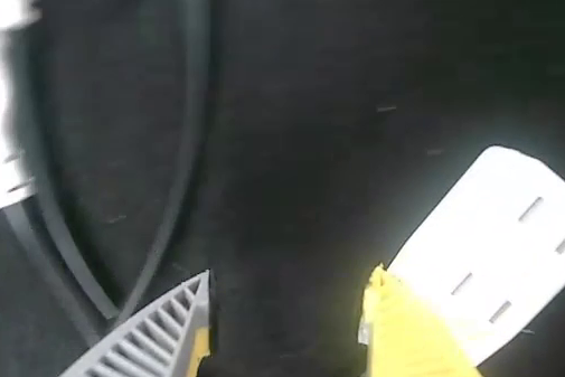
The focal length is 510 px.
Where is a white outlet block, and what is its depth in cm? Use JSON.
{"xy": [492, 248], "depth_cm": 12.8}
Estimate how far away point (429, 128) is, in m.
0.125
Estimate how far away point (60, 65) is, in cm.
12.2
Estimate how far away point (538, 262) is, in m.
0.127
